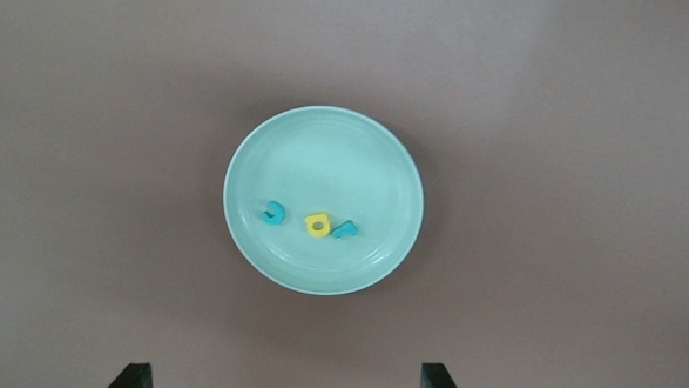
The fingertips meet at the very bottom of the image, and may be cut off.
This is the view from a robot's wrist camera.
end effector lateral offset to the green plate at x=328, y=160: right by 2.1cm
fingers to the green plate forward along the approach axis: 30.1cm
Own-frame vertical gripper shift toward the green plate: up
